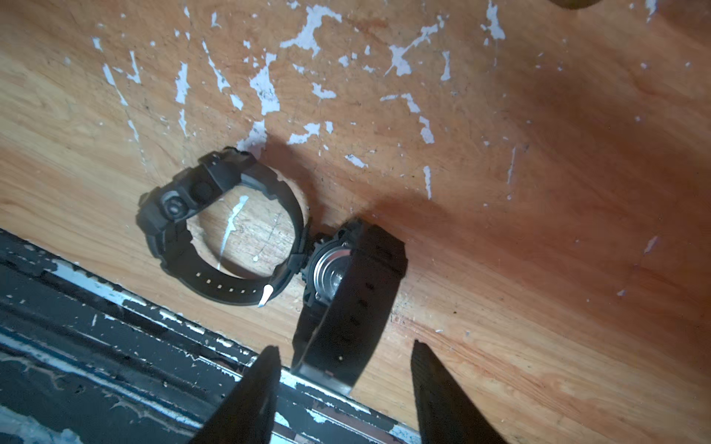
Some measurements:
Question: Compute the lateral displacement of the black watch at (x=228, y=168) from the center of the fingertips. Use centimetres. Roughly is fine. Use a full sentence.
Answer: The lateral move that lines the hand up with the black watch is 5 centimeters left.

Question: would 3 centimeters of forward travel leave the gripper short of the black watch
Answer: yes

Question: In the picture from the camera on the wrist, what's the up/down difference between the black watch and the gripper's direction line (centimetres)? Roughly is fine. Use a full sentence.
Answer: The TCP, moving up or down in the tool frame to center on the black watch, needs to go 6 centimeters up.

